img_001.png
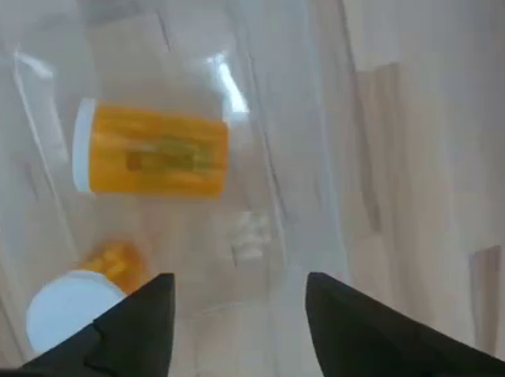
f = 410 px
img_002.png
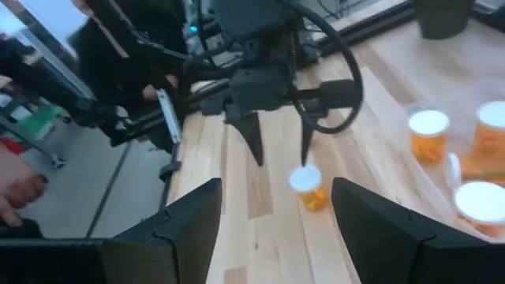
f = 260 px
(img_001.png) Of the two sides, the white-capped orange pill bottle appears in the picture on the left.
